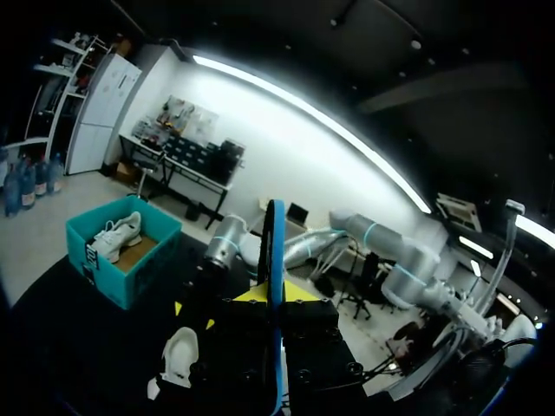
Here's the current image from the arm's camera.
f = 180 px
- 3D dist pixel (x=351, y=328) to pixel (x=309, y=220): 2.0 meters.
- far object pixel (x=323, y=284) vs pixel (x=351, y=328): Pixel (x=323, y=284).
- pixel (x=345, y=170) distance from lens: 3.2 meters.
- viewer distance to pixel (x=231, y=133): 2.8 meters.
- pixel (x=270, y=144) camera depth: 3.0 meters.
- nearer to lens (pixel (x=363, y=91) / pixel (x=309, y=220)): Pixel (x=363, y=91).
